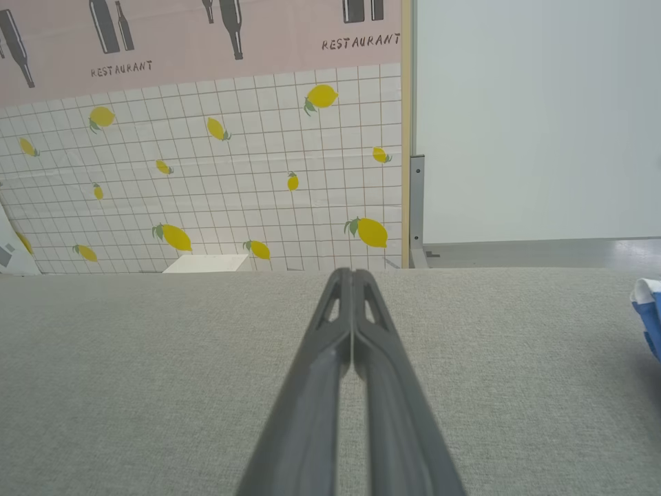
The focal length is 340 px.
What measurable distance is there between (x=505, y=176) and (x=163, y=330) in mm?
956

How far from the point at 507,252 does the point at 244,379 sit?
1015mm

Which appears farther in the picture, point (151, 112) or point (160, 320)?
point (151, 112)

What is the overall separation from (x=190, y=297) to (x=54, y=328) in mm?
146

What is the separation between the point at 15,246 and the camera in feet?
3.751

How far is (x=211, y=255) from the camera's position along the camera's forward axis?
1.037m

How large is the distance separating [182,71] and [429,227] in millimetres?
801

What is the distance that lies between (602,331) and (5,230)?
1.555m

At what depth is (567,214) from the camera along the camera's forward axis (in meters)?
0.986

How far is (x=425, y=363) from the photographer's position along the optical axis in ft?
0.920

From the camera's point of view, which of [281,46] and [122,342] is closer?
[122,342]

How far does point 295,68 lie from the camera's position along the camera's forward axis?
2.559 ft

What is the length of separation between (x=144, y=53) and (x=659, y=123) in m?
1.315

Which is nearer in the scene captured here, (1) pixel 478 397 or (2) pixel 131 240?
(1) pixel 478 397

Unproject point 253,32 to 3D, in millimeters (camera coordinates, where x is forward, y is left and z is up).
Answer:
(761, 172, 483)

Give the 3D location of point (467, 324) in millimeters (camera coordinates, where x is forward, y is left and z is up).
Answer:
(322, -132, -73)

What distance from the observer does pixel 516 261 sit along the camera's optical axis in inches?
42.33

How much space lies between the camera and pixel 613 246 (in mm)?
1010

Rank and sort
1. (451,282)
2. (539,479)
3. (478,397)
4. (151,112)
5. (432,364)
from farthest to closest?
1. (151,112)
2. (451,282)
3. (432,364)
4. (478,397)
5. (539,479)

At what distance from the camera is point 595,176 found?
36.42 inches

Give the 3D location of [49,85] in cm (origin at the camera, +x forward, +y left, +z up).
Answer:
(87.6, 72.9, 42.3)

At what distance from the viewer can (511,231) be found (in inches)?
40.79

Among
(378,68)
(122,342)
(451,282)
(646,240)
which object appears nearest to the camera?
(122,342)
